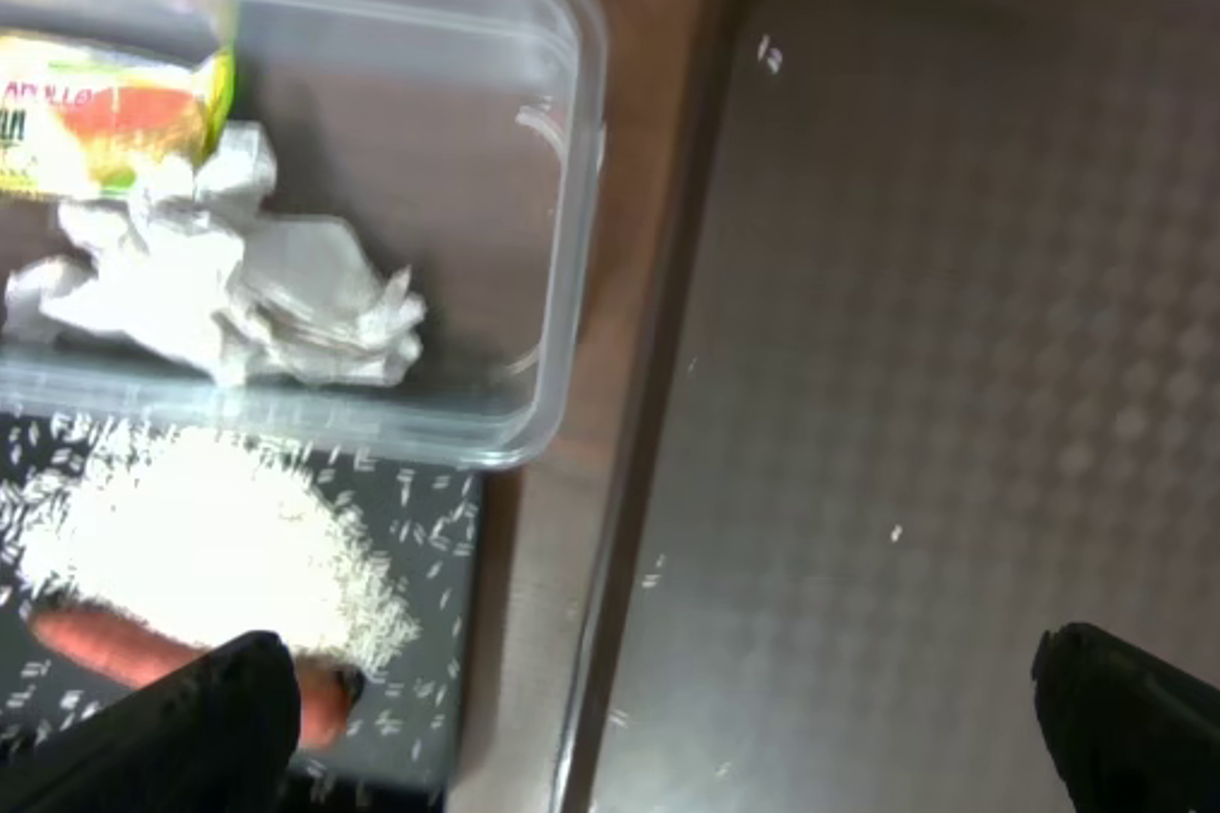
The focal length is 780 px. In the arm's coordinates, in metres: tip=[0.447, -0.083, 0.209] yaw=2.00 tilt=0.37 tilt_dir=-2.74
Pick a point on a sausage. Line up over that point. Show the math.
Sausage: at (107, 643)
Spot straight below the gripper: (651, 432)
Offset right in the picture ≈ -0.218 m
Offset up in the picture ≈ -0.087 m
Picture right, in the arm's axes = (cos(yaw), sin(yaw)) = (cos(2.00), sin(2.00)) = (-0.416, 0.909)
Picture up, in the arm's axes = (-sin(yaw), cos(yaw)) = (-0.909, -0.416)
Move = offset right · picture right + offset up · picture up = -0.218 · (-0.416, 0.909) + (-0.087) · (-0.909, -0.416) = (0.170, -0.162) m
Goal = tip + move = (0.447, -0.083) + (0.170, -0.162) = (0.617, -0.245) m
Distance to move = √(0.170² + (-0.162)²) = 0.235 m
Lined up to begin with (within 0.02 m)? 0.235 ≥ 0.02, so no
